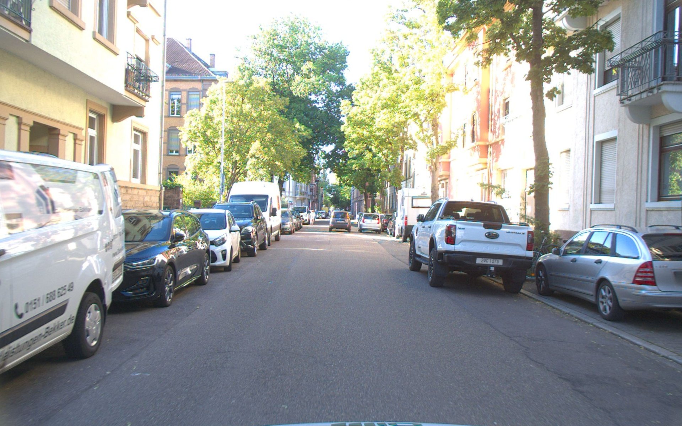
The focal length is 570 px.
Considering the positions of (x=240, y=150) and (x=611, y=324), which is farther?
(x=240, y=150)

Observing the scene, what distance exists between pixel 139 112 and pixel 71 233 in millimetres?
13423

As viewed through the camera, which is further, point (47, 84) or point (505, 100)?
point (505, 100)

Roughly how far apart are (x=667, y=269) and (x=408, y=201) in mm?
22799

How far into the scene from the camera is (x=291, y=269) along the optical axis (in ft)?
48.6

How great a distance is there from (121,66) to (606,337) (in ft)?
44.7

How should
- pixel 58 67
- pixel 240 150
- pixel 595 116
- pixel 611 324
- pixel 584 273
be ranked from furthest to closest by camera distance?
pixel 240 150
pixel 595 116
pixel 58 67
pixel 584 273
pixel 611 324

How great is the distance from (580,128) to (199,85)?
54.1m

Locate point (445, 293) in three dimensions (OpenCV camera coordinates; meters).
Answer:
(1.91, 1.54, 11.08)

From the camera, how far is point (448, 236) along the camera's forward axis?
36.1ft

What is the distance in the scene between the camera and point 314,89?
7086 cm

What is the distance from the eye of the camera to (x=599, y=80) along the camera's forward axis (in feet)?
58.1

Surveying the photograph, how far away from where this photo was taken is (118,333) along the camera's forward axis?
6.98 metres

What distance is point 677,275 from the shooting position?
8.15m

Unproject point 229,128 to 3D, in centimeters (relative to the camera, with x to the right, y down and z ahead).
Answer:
(-812, -534, 3977)

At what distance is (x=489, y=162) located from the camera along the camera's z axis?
29409 millimetres

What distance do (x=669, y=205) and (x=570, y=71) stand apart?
12.7 ft

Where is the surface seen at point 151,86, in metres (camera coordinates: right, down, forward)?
(-7.30, -4.37, 21.40)

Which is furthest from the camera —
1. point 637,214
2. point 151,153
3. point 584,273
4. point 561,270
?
point 151,153

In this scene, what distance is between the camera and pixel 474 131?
31.6 m

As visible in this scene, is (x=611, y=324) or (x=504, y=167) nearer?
(x=611, y=324)

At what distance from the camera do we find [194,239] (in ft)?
35.1

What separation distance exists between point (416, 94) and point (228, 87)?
18.2m
